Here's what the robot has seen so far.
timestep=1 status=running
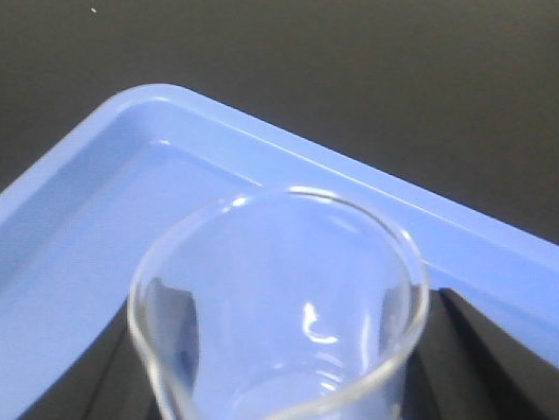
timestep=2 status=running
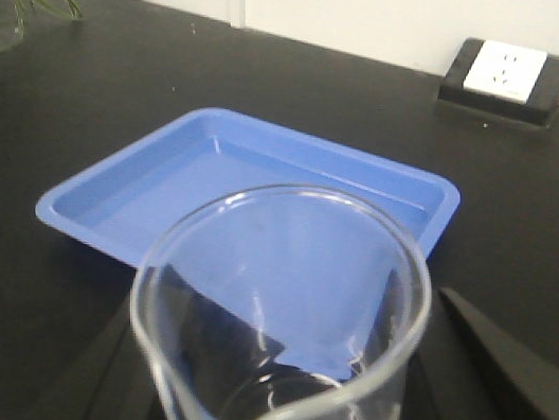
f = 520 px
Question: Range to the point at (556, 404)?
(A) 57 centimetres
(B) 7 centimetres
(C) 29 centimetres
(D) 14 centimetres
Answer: (B) 7 centimetres

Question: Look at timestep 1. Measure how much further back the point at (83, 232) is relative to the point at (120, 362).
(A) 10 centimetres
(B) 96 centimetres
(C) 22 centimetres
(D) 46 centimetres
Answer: (C) 22 centimetres

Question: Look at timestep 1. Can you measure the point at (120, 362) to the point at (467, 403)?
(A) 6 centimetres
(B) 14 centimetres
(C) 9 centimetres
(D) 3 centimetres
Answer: (A) 6 centimetres

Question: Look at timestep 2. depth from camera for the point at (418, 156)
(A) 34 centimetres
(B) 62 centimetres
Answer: (B) 62 centimetres

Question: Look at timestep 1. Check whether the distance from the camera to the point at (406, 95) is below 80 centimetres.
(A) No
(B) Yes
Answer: (B) Yes

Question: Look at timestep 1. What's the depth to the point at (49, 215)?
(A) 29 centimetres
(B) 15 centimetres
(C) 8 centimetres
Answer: (A) 29 centimetres

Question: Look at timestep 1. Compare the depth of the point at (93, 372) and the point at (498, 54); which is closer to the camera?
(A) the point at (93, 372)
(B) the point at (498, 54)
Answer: (A) the point at (93, 372)

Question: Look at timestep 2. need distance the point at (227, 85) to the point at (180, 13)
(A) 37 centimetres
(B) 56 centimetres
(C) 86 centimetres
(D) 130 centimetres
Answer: (A) 37 centimetres

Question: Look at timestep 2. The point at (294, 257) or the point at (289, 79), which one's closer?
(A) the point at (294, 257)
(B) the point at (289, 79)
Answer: (A) the point at (294, 257)

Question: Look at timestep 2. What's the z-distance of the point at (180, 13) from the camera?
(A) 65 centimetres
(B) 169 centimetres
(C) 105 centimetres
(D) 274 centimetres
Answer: (C) 105 centimetres

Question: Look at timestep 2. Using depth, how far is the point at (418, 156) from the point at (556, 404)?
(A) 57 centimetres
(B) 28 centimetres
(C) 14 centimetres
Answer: (A) 57 centimetres

